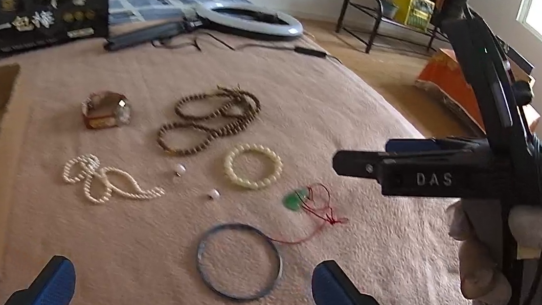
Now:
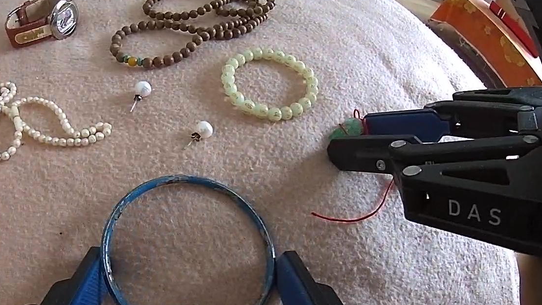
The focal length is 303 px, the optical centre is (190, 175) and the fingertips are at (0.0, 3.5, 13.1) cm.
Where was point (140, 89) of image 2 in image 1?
[178, 169]
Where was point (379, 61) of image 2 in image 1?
[331, 144]
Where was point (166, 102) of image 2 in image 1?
[192, 177]
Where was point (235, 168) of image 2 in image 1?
[230, 214]
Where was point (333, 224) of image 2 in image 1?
[283, 243]
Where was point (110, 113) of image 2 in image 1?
[161, 181]
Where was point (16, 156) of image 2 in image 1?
[107, 202]
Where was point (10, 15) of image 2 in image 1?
[83, 104]
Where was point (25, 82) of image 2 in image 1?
[103, 156]
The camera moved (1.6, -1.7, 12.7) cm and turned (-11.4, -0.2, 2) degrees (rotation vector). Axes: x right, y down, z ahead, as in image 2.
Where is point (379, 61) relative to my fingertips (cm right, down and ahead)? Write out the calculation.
Same point in image 1: (331, 144)
Lens distortion: too large to triangulate
Depth by eye ≈ 20.6 cm
Right of the camera ≈ 16.0 cm
Down from the camera ≈ -9.7 cm
From the fingertips = (right, down, depth) - fingertips = (16.0, -9.7, 20.6) - (0.0, 3.5, 13.1) = (16.0, -13.2, 7.5) cm
Between the fingers? no
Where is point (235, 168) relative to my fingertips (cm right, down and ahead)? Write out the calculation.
Same point in image 1: (230, 214)
Lens distortion: small
With the camera's turn undone = (230, 214) rotated by (11.4, 0.2, -2) degrees = (231, 152)
Shift in y = 152 - 168 = -16 px
Pixels from centre = 152 - 175 = -23 px
Depth = (focal length · move down - pixels from centre · move ahead) / shift = (303 · (-1.7) - (-23) · 12.7) / (-16) = (-515.1 - (-292.1)) / (-16) = -223 / (-16) = 13.9 cm
Right of the camera = (x - centre x) · depth / focal length = (235 - 190) · 13.9 / 303 = 2.1 cm
Down from the camera = (y - centre y) · depth / focal length = (168 - 175) · 13.9 / 303 = -0.3 cm
From the fingertips = (right, down, depth) - fingertips = (2.1, -0.3, 13.9) - (0.0, 3.5, 13.1) = (2.1, -3.8, 0.8) cm
Between the fingers? no
